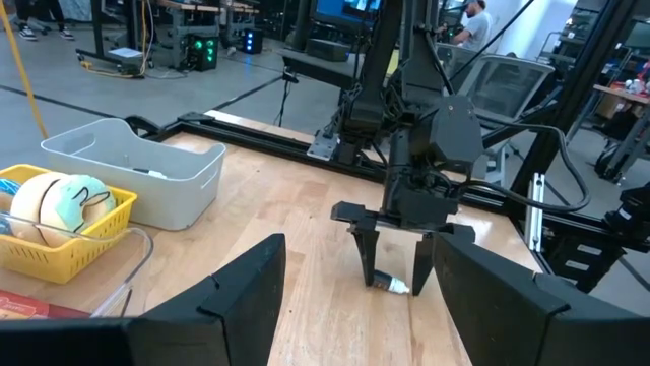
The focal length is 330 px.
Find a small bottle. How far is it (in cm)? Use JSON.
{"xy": [387, 283], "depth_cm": 41.4}
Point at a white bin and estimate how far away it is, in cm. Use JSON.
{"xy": [98, 150], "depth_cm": 48.6}
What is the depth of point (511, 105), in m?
1.67
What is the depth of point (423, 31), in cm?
43.0
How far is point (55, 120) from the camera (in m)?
2.50
